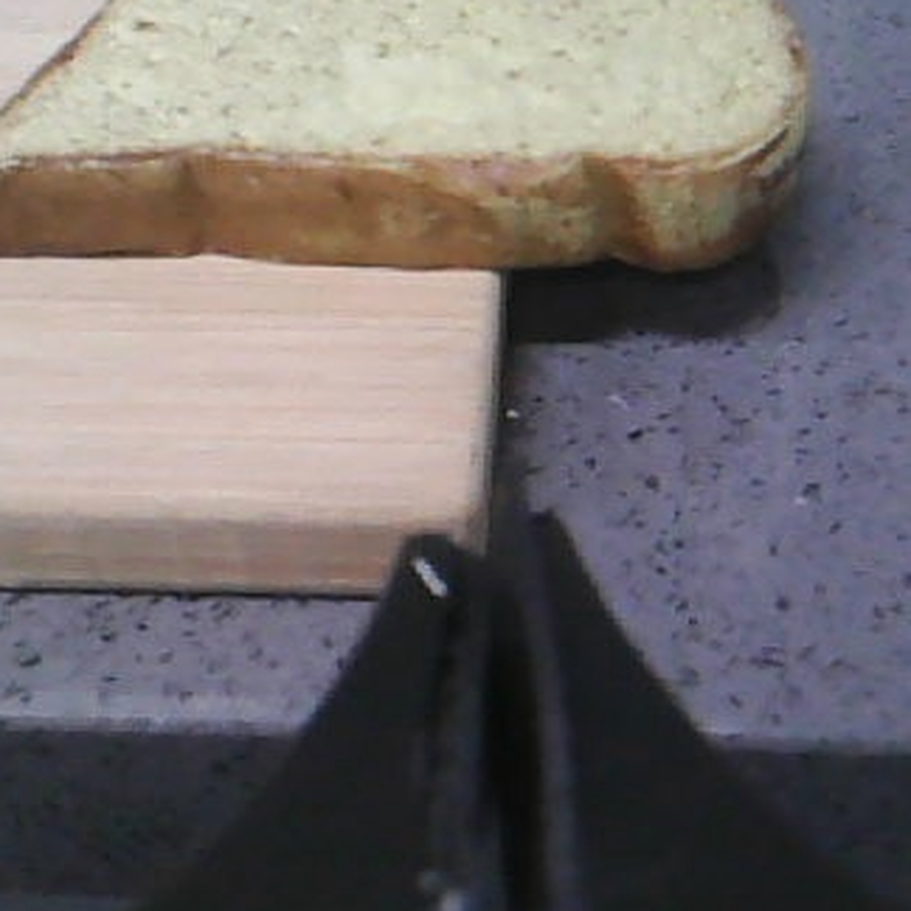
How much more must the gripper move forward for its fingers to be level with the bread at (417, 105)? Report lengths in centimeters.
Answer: 13.8 centimeters
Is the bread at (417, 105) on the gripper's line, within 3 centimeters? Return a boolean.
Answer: true
